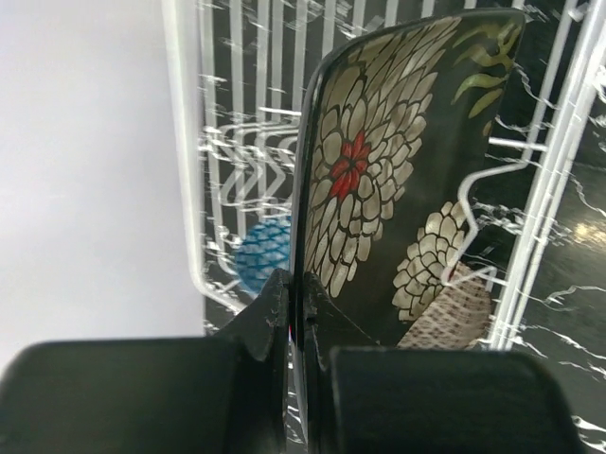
For this photo, is point (262, 99) or point (551, 333) closer to the camera?
Answer:
Point (551, 333) is nearer the lens.
What is the depth value of point (276, 90)?
Answer:
It's roughly 40.6 centimeters from the lens.
How far does the camera sit from point (192, 77)?
Answer:
It's roughly 46.9 centimeters from the lens.
How far apart are point (430, 224) and point (544, 84) in real space, point to point?
Answer:
Straight line: 13.2 centimeters.
Determine whether point (544, 84) is located at a distance greater than 20 centimeters from the camera. Yes or no?
Answer:
Yes.
Distance, point (192, 77) to point (15, 293)?
Answer:
~32.0 centimeters
Determine the distance from point (551, 333) to point (276, 90).
Answer:
roughly 35.5 centimeters
Please verify whether the lens is less than 18 centimeters from point (15, 293). Yes or no?
Answer:
No.
